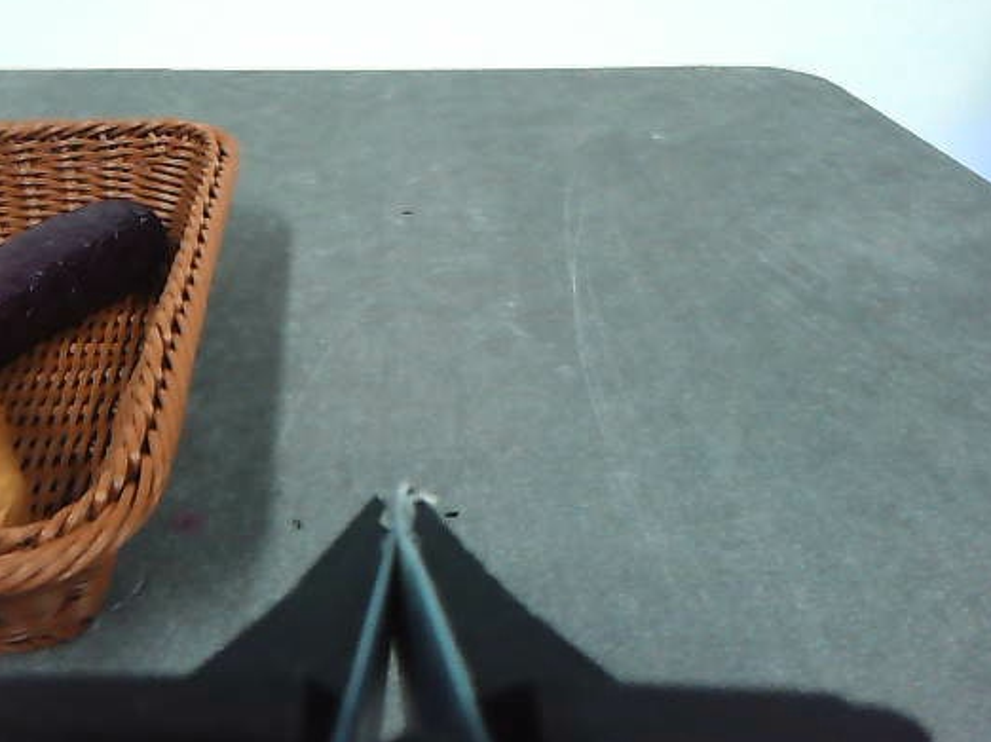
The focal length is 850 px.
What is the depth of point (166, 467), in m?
0.223
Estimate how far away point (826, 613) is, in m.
0.264
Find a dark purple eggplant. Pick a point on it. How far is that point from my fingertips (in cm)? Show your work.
Where the fingertips would meet: at (405, 515), depth ≈ 13.4 cm
Dark purple eggplant: at (97, 253), depth ≈ 35.1 cm
Ahead = object depth - fingertip depth = 35.1 - 13.4 = 21.7 cm
Right of the fingertips ≈ -12.6 cm
Down from the fingertips ≈ -6.6 cm
Straight-line distance = √(ahead² + right² + down²) = √(21.7² + (-12.6)² + (-6.6)²) = 25.9 cm
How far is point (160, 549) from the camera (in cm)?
28.0
